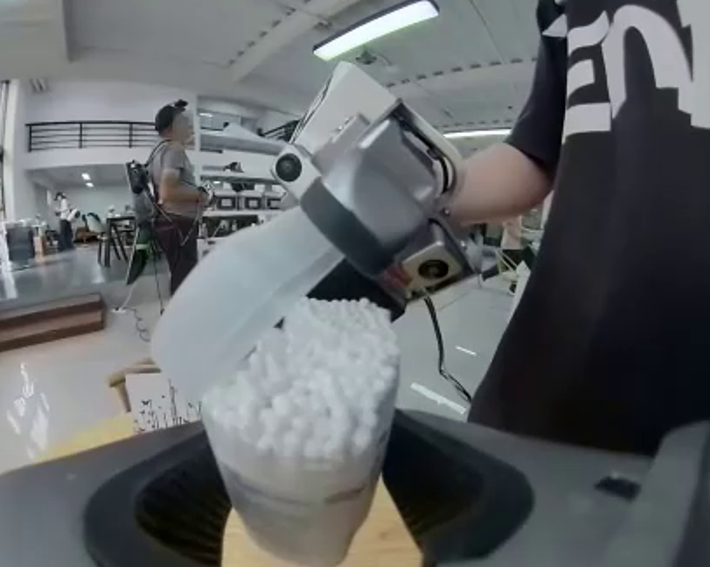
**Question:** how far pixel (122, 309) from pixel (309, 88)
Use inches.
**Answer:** Roughly 156.0 in.

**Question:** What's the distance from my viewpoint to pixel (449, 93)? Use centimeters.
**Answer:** The depth is 345.3 cm.

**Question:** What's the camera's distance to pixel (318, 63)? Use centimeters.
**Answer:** Somewhere near 273.1 cm.

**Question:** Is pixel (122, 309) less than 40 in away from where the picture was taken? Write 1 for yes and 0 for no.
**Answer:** 0

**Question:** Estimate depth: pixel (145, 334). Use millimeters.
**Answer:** 1828 mm from the camera.

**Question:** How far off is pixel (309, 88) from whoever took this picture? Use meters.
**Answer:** About 3.404 m.

